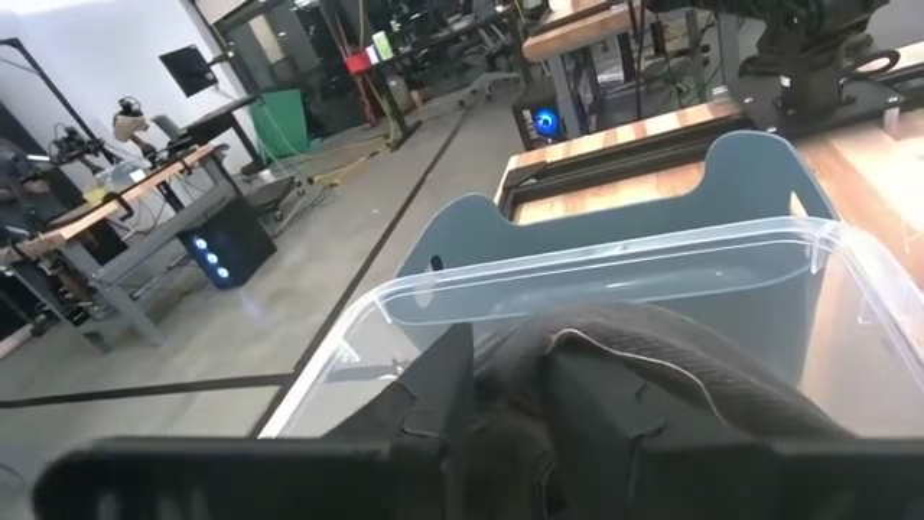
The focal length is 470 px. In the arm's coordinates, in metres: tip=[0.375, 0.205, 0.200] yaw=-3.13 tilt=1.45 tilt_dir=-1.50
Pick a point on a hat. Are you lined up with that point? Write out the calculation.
Hat: at (679, 379)
Going straight down, the gripper lands at: (508, 346)
Error right in the image: about 0.031 m
Error up in the image: about -0.020 m
Image right, in the arm's axes = (cos(yaw), sin(yaw)) = (cos(-3.13), sin(-3.13)) = (-1.000, -0.012)
Image up, in the arm's axes = (-sin(yaw), cos(yaw)) = (0.012, -1.000)
Move = error right * image right + error up * image up = 0.031 * (-1.000, -0.012) + (-0.020) * (0.012, -1.000) = (-0.031, 0.020) m
Target = tip + move = (0.375, 0.205) + (-0.031, 0.020) = (0.344, 0.225) m
Distance to move = sqrt((-0.031)^2 + 0.020^2) = 0.037 m
Lined up (within 0.02 m)? 0.037 >= 0.02, so no
